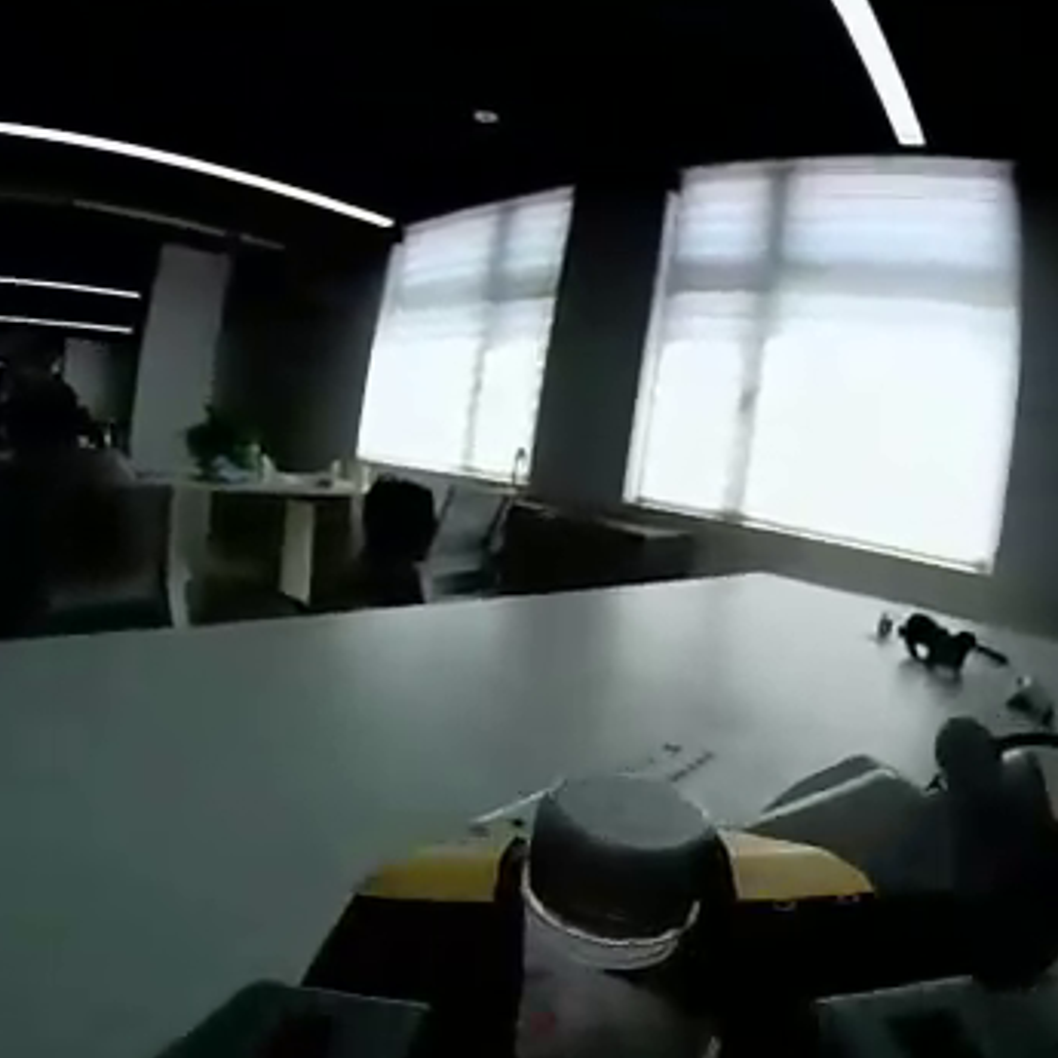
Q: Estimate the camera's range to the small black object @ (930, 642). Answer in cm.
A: Looks like 120.7 centimeters.
